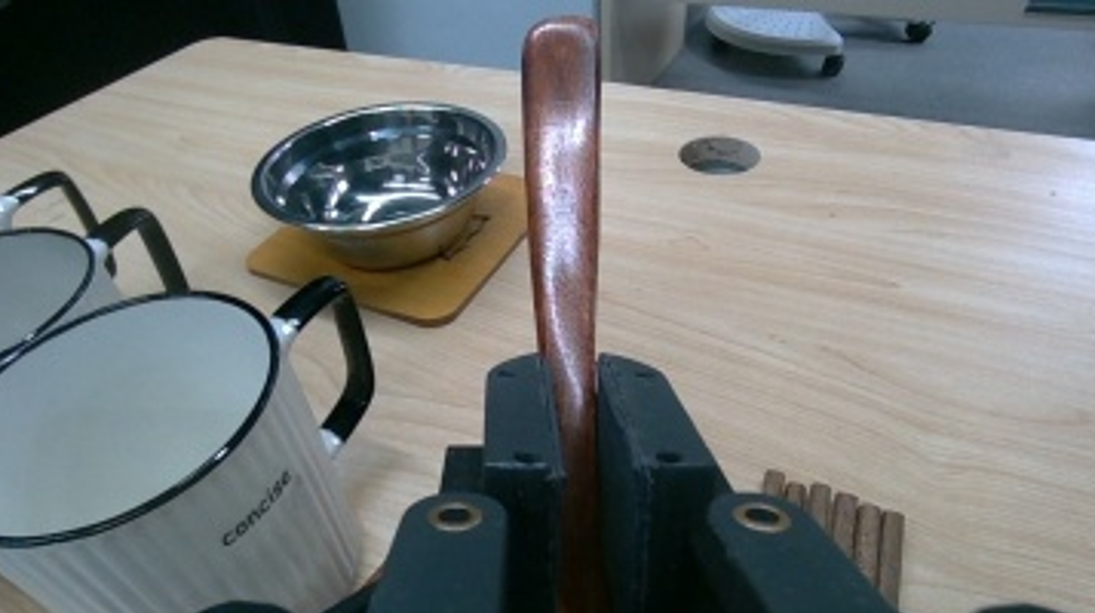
Input: Set the gripper width for the bowl at (372,179): how wide is it? A rough figure will do.
Output: about 12 cm
